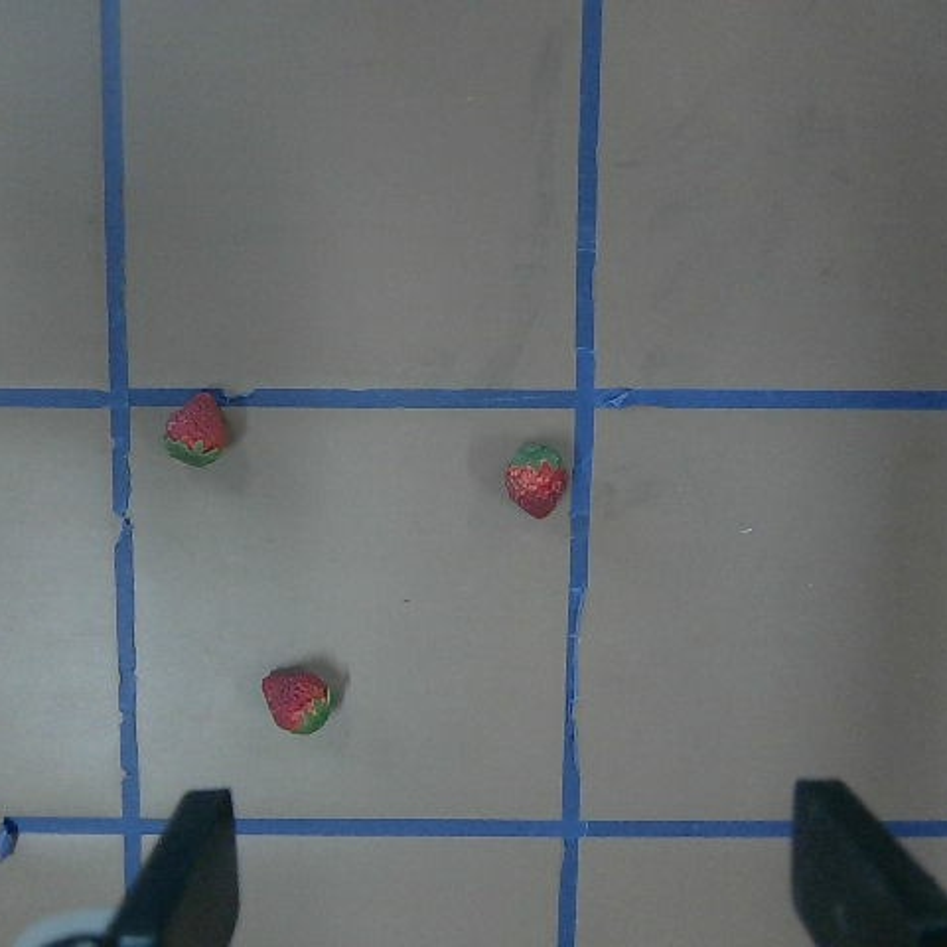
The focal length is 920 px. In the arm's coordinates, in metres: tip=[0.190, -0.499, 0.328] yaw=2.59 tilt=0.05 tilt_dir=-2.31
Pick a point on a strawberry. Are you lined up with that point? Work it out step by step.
Strawberry: at (535, 472)
Going straight down, the gripper lands at: (463, 552)
Gap right in the image ≈ 0.037 m
Gap up in the image ≈ 0.044 m
Image right, in the arm's axes = (cos(yaw), sin(yaw)) = (cos(2.59), sin(2.59)) = (-0.852, 0.524)
Image up, in the arm's axes = (-sin(yaw), cos(yaw)) = (-0.524, -0.852)
Move = gap right × image right + gap up × image up = 0.037 × (-0.852, 0.524) + 0.044 × (-0.524, -0.852) = (-0.055, -0.018) m
New position = tip + move = (0.190, -0.499) + (-0.055, -0.018) = (0.135, -0.517) m
Length of the move = √((-0.055)² + (-0.018)²) = 0.058 m
Lined up (within 0.02 m)? 0.058 ≥ 0.02, so no
